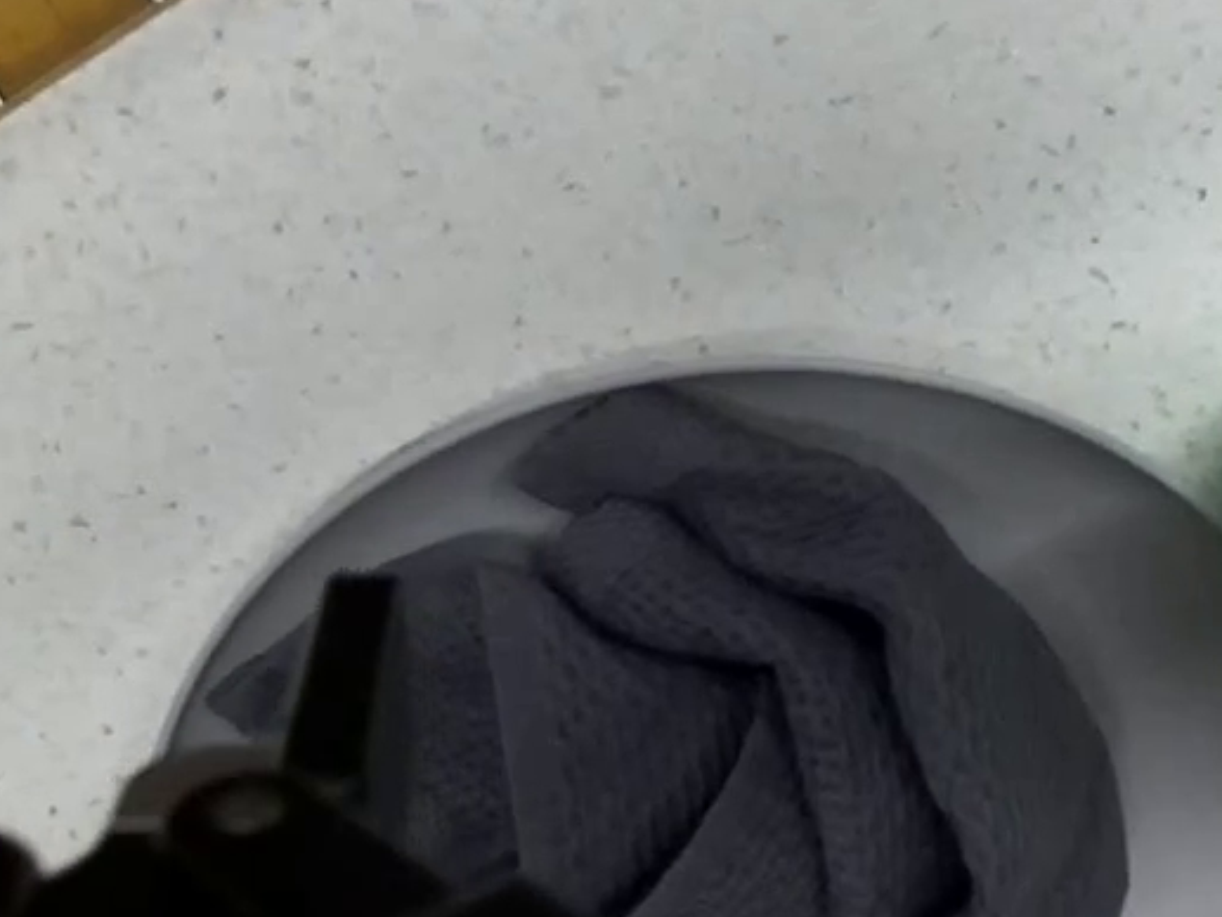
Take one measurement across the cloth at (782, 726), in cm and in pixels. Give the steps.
True span ≈ 15.9 cm
Opposite edges: (405, 557), (1125, 881)
Span in the image = √((1125 − 405)² + (881 − 557)²) = 790 px
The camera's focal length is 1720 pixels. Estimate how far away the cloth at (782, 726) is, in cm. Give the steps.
Distance from the camera = focal length × true span / span in the image = 1720 × 15.9 / 790 = 34.6 cm
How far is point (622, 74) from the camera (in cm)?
31.3
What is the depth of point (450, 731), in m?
0.37
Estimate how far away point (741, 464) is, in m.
0.33
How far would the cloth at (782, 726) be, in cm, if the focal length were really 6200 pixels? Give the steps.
Distance from the camera = focal length × true span / span in the image = 6200 × 15.9 / 790 = 124.8 cm
